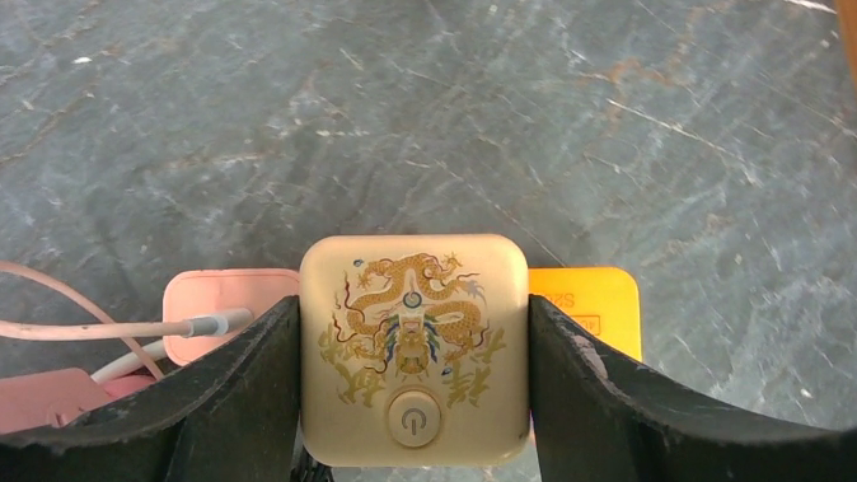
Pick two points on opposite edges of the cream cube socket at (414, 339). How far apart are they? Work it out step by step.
Real size: about 5.6 cm
Edge pixels: (414, 235), (414, 464)
Size in pixels = 464 - 235 = 229 px
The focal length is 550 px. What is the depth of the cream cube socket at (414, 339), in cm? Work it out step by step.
Distance = focal length * real size / size in pixels = 550 * 5.6 / 229 = 13.4 cm
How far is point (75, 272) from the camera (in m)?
0.217
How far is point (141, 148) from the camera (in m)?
0.221
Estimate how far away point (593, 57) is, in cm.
24.7
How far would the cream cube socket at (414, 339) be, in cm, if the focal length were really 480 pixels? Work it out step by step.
Distance = focal length * real size / size in pixels = 480 * 5.6 / 229 = 11.7 cm
